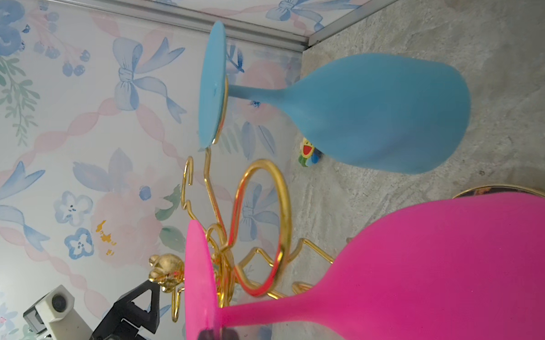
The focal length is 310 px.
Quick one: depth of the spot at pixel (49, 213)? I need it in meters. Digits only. 0.553
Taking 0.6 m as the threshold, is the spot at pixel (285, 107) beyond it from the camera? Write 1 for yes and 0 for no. 0
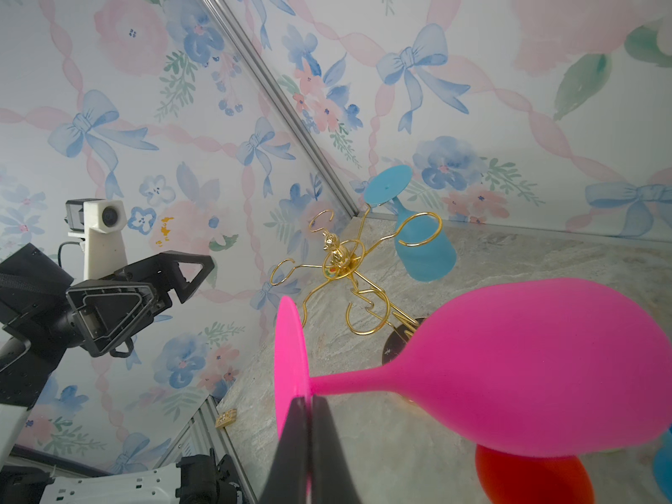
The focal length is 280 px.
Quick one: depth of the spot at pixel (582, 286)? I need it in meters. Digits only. 0.151
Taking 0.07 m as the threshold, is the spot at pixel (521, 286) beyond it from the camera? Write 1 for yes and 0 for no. 1
